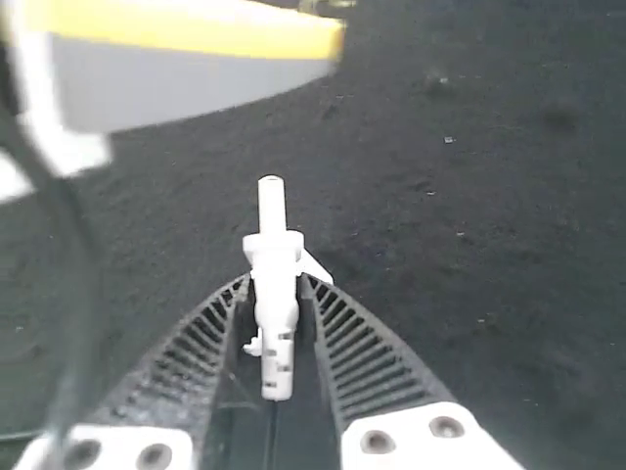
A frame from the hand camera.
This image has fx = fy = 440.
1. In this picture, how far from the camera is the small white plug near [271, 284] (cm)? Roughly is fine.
12 cm.
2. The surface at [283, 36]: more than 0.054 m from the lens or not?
Yes.
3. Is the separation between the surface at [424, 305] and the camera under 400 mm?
Yes.
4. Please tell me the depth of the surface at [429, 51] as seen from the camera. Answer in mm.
292 mm.
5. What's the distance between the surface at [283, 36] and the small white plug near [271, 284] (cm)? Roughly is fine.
6 cm.
